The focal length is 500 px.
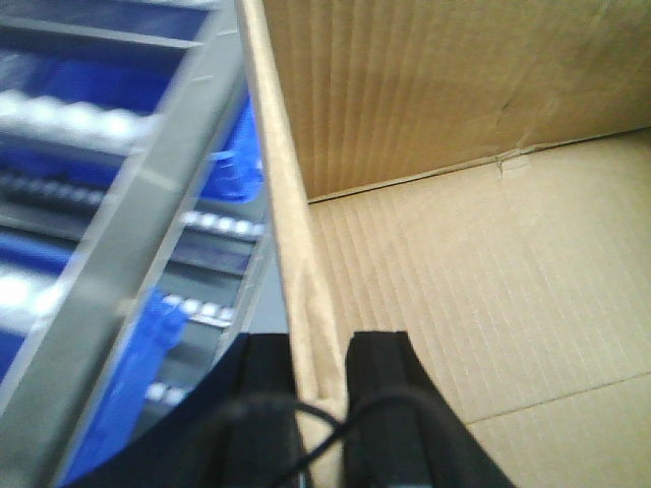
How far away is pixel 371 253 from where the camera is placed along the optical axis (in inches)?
12.57

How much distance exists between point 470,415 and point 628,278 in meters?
0.132

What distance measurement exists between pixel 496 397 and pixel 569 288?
0.270ft

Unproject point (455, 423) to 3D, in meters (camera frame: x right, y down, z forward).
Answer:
(0.022, 0.031, 0.078)

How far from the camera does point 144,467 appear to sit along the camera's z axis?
67mm

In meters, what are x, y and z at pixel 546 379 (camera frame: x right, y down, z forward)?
(0.132, 0.090, 0.289)

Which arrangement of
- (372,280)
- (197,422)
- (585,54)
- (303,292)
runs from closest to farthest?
(197,422)
(303,292)
(585,54)
(372,280)

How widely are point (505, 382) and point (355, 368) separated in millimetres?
227

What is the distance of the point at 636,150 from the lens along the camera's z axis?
1.141 feet

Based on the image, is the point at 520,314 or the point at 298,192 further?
the point at 520,314

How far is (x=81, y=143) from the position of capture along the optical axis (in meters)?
0.404

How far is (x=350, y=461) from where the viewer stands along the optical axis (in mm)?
76

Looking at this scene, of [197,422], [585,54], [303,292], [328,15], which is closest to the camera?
[197,422]

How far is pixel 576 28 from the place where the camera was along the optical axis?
0.785 feet

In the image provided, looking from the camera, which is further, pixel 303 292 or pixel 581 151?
pixel 581 151

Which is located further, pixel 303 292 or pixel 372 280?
pixel 372 280

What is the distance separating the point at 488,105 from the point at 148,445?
26.5cm

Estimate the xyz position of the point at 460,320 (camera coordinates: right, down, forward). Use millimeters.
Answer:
(87, 59, 301)

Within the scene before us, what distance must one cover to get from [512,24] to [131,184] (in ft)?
0.770

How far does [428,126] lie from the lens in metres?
0.291

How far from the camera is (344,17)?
0.645ft

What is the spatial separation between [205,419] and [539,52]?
245 mm

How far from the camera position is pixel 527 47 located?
0.246 metres
